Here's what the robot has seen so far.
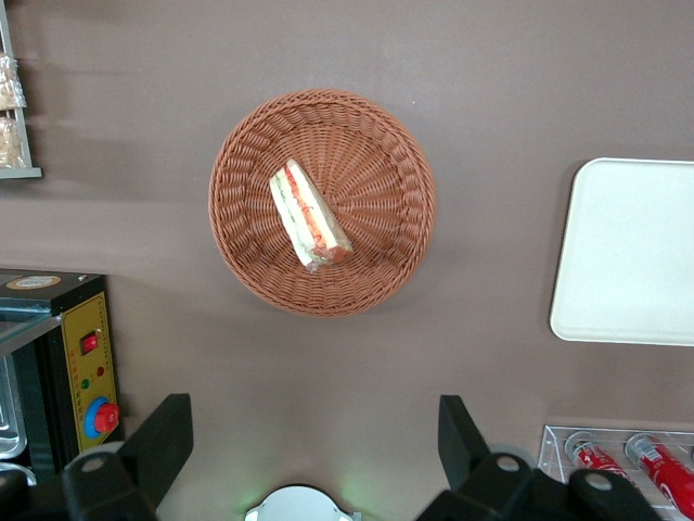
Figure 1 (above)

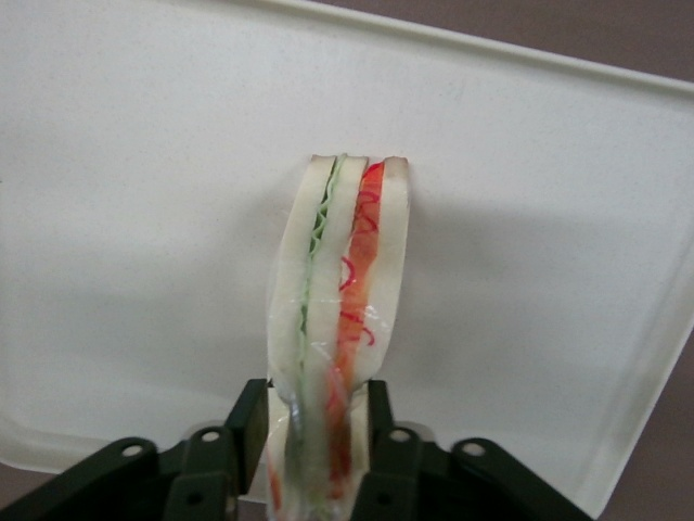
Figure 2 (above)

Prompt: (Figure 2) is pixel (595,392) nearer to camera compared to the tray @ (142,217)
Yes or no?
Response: no

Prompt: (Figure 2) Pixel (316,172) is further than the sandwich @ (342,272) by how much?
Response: The gap is 0.033 metres.

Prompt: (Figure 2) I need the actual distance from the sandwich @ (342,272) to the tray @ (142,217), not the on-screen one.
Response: Somewhere around 0.119 metres.

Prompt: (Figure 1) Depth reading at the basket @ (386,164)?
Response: Around 0.562 metres.

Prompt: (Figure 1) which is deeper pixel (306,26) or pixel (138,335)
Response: Farther: pixel (138,335)

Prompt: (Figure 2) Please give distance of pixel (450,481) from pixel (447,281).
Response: roughly 0.128 metres

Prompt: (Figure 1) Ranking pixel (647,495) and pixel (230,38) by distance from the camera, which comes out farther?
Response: Pixel (647,495) is further away.

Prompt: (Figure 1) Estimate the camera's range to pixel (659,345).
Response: Roughly 0.632 metres.

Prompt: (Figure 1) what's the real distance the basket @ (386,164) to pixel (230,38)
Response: ~0.258 metres

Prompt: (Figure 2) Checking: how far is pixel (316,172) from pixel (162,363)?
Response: Somewhere around 0.141 metres.

